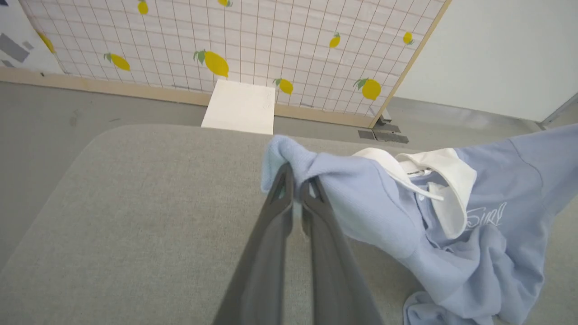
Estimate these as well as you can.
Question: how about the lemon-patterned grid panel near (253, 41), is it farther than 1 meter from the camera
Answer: no

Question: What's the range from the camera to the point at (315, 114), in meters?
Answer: 0.955 meters

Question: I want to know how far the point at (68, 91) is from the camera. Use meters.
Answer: 0.832 meters

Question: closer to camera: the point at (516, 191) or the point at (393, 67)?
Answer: the point at (516, 191)

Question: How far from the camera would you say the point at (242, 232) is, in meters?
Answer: 0.274 meters

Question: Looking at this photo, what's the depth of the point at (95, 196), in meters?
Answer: 0.281 meters

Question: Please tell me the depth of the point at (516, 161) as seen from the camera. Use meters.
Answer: 0.267 meters

